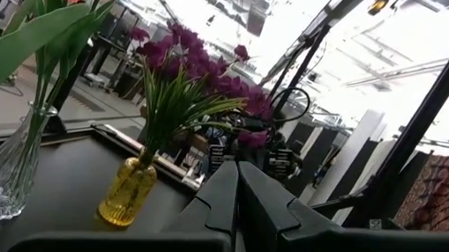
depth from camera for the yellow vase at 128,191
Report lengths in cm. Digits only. 44.1
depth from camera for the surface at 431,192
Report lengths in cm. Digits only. 276.7
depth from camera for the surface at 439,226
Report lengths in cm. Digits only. 248.5
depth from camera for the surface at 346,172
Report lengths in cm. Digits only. 434.3
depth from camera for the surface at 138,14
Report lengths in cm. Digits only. 517.0
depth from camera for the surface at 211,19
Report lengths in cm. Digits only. 512.3
